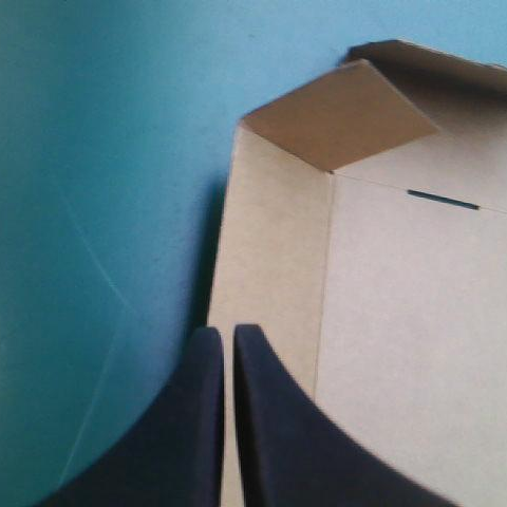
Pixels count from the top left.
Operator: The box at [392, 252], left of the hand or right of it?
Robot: Right, as far as I can tell.
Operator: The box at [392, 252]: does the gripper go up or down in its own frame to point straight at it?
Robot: Move the gripper down.
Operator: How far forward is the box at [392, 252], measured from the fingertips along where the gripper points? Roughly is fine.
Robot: Roughly 25 centimetres ahead of the tips.
